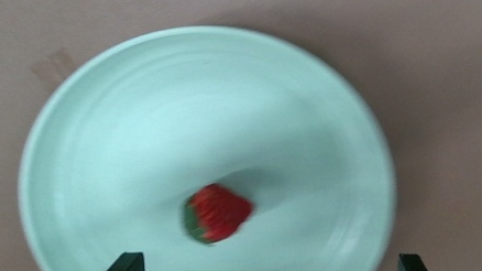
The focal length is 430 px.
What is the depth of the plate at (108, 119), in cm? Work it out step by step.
True span ≈ 19.8 cm
Opposite edges: (18, 193), (394, 193)
Apparent span = 394 - 18 = 376 px
Distance = focal length × true span / apparent span = 430 × 19.8 / 376 = 22.6 cm
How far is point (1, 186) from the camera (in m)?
0.25
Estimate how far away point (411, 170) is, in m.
0.26
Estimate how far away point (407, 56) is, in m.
0.25
